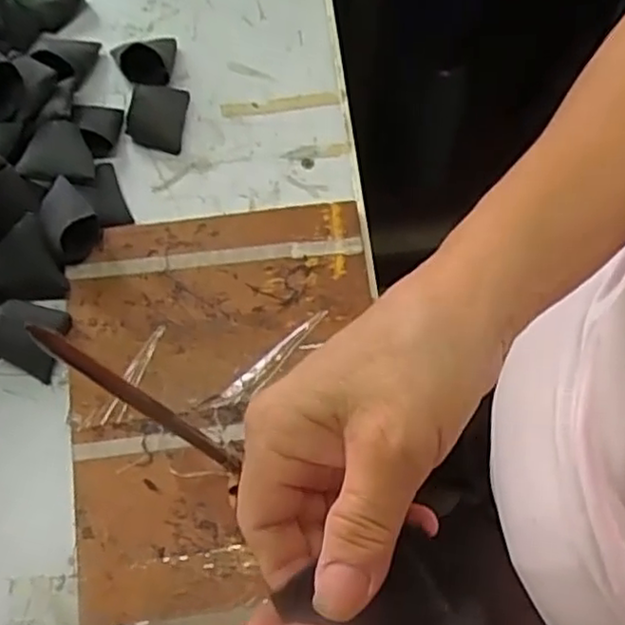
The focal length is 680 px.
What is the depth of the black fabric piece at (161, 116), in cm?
42.5
